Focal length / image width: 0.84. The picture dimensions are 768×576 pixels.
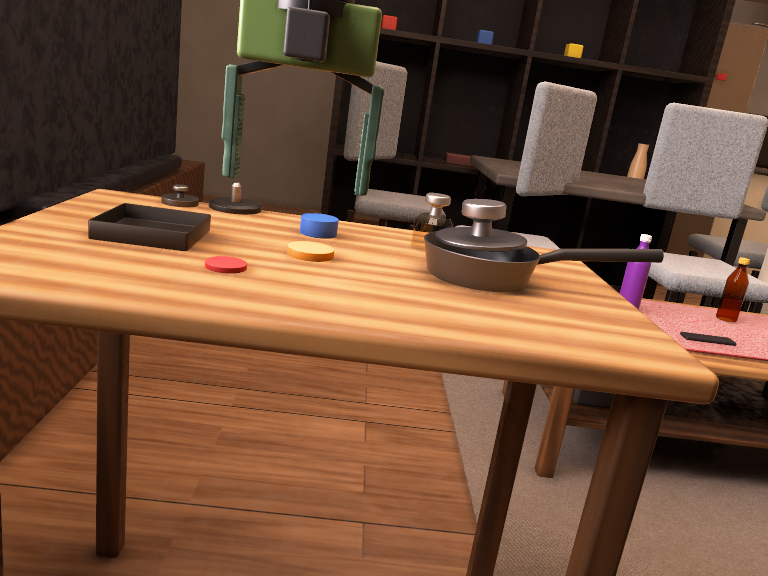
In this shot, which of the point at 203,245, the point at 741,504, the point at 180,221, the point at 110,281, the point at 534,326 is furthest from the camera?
the point at 741,504

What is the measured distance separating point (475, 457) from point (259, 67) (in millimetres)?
1678

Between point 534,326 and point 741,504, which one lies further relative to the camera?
point 741,504

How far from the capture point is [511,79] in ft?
12.491

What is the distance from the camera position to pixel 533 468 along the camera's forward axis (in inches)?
78.43

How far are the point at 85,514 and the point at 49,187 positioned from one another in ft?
3.279

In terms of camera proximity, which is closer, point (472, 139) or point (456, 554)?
point (456, 554)

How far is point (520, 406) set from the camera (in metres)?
1.322

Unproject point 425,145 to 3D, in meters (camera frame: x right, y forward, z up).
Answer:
(0.255, 3.964, 0.874)

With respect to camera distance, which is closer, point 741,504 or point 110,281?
point 110,281

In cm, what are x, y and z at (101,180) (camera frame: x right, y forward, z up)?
(-97.9, 223.9, 37.2)

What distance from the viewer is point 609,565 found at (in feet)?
2.817

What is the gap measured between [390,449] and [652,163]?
178.8 cm

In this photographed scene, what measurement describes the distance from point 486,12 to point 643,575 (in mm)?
3153

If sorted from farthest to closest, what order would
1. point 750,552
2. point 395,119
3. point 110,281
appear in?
point 395,119, point 750,552, point 110,281

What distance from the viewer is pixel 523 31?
3.653 metres

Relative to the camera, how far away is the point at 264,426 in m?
2.032

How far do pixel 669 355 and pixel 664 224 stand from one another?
10.446 feet

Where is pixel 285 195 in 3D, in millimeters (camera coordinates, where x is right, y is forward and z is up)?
(-826, 5422, 776)

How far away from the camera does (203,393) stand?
7.150ft

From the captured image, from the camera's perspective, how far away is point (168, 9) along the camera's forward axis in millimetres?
2860

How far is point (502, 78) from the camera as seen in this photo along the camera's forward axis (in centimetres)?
385.4

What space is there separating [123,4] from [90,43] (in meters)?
0.325
